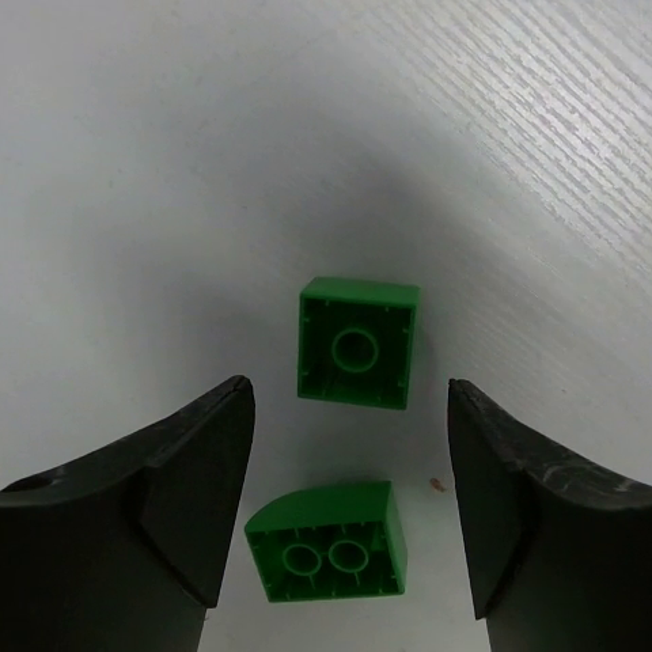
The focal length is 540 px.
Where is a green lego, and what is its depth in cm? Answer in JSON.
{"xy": [325, 542], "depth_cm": 17.5}
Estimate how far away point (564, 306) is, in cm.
15.7
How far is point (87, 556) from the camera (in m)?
0.063
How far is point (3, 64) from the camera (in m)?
0.155
